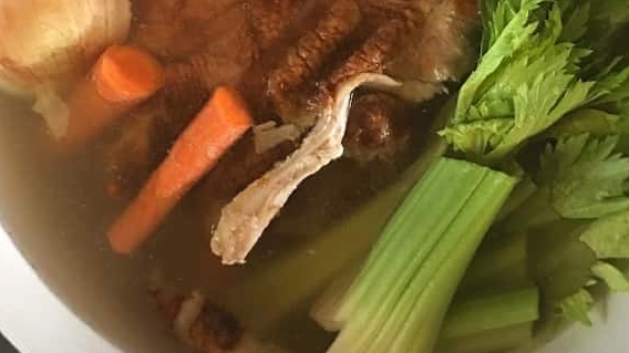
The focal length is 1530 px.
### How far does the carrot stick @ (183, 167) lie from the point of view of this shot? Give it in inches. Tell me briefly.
Relative to the camera, the carrot stick @ (183, 167) sits at a depth of 23.8 inches.

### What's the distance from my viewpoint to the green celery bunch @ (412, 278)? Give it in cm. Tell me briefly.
The z-distance from the camera to the green celery bunch @ (412, 278) is 57.8 centimeters.

